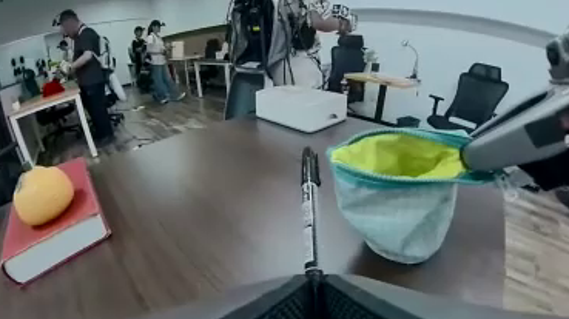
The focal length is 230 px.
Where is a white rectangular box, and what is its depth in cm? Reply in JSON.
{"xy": [295, 108], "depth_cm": 66.6}
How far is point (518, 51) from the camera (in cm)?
177.3
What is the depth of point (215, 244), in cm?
29.5
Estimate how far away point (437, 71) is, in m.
2.36
